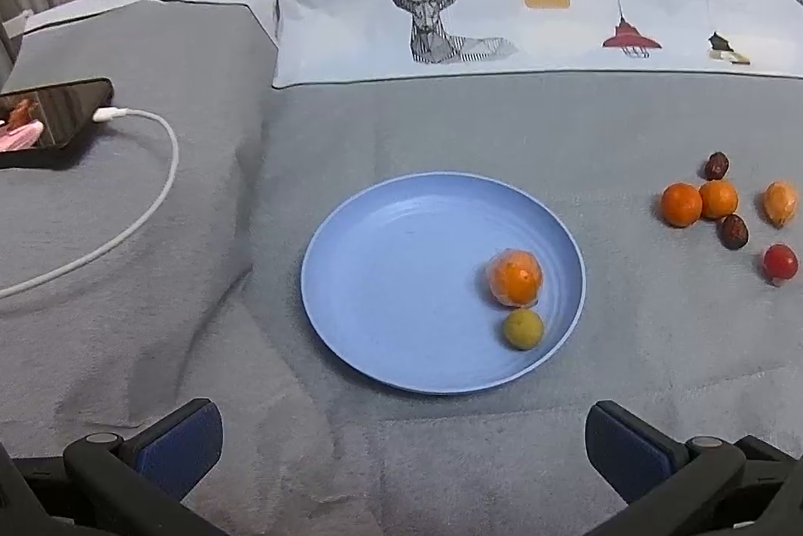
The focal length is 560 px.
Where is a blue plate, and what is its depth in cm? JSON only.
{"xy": [395, 264], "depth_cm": 41.1}
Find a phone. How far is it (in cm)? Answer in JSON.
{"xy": [18, 128], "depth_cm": 28.8}
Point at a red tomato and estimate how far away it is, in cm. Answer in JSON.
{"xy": [780, 261], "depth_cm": 37.2}
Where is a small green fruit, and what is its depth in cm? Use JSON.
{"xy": [523, 329], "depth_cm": 35.4}
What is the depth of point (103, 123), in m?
0.32
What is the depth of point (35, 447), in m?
0.20
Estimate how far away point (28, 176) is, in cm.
27.7
